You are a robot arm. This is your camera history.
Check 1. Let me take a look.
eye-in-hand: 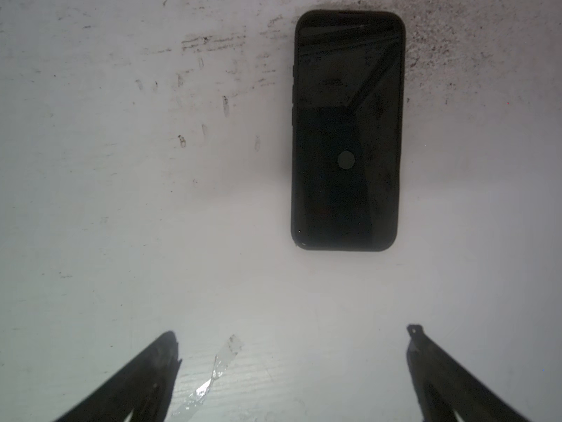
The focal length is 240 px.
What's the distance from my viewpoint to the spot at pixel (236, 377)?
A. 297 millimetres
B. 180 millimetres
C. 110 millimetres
B. 180 millimetres

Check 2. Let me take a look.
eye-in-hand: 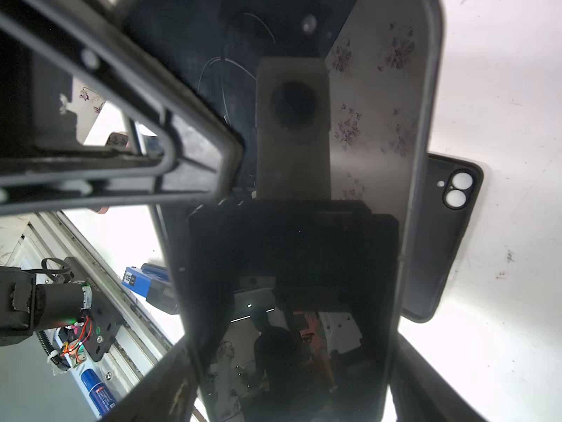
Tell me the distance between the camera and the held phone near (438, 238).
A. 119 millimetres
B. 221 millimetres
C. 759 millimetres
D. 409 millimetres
B. 221 millimetres

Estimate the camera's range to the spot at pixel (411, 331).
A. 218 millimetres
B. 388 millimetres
A. 218 millimetres

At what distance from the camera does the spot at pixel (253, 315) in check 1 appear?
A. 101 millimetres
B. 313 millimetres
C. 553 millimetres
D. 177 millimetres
D. 177 millimetres

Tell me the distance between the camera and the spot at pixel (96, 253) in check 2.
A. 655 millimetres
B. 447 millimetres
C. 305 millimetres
B. 447 millimetres

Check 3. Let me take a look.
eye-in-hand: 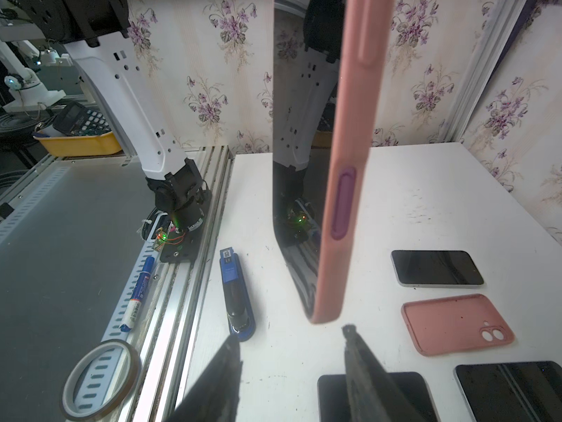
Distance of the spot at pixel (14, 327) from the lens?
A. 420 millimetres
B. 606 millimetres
A. 420 millimetres

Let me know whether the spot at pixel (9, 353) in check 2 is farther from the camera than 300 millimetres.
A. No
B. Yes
B. Yes

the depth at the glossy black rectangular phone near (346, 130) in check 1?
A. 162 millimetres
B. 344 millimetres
A. 162 millimetres

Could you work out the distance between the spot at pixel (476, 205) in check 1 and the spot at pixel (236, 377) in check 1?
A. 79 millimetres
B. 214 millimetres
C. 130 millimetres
B. 214 millimetres

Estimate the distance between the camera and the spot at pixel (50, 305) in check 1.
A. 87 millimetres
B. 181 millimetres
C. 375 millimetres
B. 181 millimetres

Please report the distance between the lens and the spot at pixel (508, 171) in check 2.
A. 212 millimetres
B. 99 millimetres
A. 212 millimetres

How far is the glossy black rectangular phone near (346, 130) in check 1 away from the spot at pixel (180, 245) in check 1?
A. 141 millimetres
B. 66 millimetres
A. 141 millimetres

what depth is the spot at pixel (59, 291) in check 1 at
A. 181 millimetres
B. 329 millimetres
A. 181 millimetres

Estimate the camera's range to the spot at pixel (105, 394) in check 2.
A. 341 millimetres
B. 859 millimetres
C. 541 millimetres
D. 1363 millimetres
A. 341 millimetres

